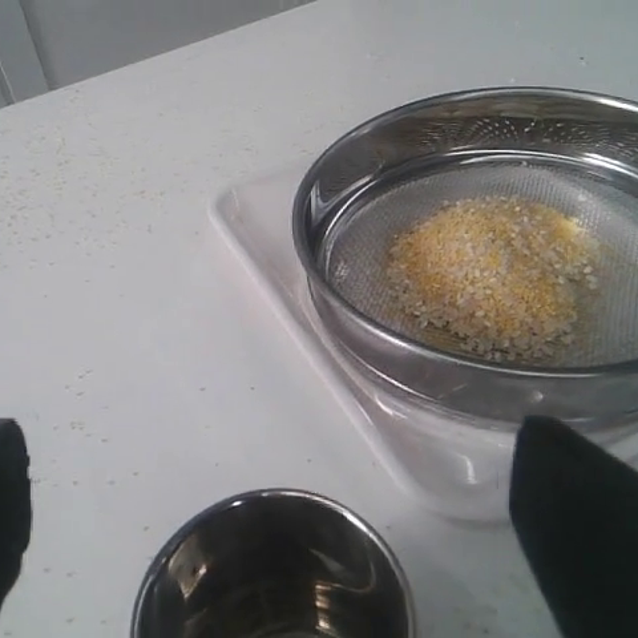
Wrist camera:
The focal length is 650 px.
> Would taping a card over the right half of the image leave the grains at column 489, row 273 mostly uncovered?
No
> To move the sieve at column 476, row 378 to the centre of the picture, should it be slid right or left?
Left
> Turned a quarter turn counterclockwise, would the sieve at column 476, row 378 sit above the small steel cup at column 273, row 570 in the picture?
Yes
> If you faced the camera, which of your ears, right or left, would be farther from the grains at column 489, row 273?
Right
